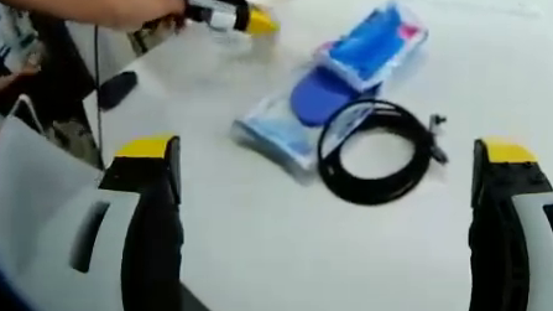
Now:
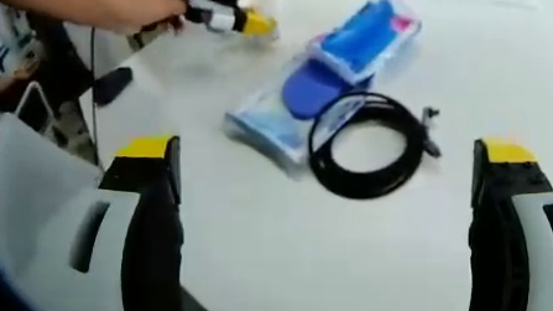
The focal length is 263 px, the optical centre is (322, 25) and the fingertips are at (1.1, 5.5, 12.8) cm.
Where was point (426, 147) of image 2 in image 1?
[434, 154]
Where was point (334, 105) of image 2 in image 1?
[343, 113]
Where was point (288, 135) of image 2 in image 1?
[298, 142]
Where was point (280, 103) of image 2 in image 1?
[288, 110]
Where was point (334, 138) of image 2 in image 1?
[343, 145]
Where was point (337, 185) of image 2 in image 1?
[345, 191]
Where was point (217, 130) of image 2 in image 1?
[224, 137]
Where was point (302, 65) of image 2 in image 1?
[310, 72]
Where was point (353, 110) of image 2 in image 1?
[361, 118]
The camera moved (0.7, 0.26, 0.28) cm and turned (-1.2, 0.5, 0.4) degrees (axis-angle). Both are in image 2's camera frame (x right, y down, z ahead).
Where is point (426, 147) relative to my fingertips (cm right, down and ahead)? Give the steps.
In image 1: (434, 154)
Lens distortion: too large to triangulate
Estimated depth ≈ 19.6 cm
Right of the camera ≈ 9.0 cm
Down from the camera ≈ 10.6 cm
Offset = (right, down, depth) - fingertips = (9.0, 10.6, 19.6) - (1.1, 5.5, 12.8) = (7.9, 5.1, 6.8) cm
Between the fingers? no
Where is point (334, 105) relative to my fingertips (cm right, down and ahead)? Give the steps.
In image 1: (343, 113)
Lens distortion: small
With the camera's turn undone = (343, 113) rotated by (1.2, -0.5, -0.4) degrees = (341, 107)
Disparity in x = 341 - 334 = 7 px, too small to triangulate
Estimated depth ≈ 26.5 cm
Right of the camera ≈ 1.3 cm
Down from the camera ≈ 8.4 cm
Offset = (right, down, depth) - fingertips = (1.3, 8.4, 26.5) - (1.1, 5.5, 12.8) = (0.2, 2.9, 13.7) cm
Between the fingers? no
